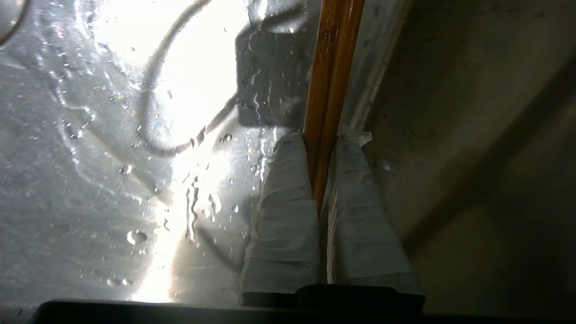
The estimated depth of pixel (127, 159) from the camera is 8 in.
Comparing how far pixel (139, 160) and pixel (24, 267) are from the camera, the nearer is pixel (139, 160).
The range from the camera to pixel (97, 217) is 8 in.
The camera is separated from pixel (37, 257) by 9 in.
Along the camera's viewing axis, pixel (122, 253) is 9 in out.
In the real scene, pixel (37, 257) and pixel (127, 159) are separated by 5 in, point to point.
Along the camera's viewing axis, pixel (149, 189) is 8 in out.
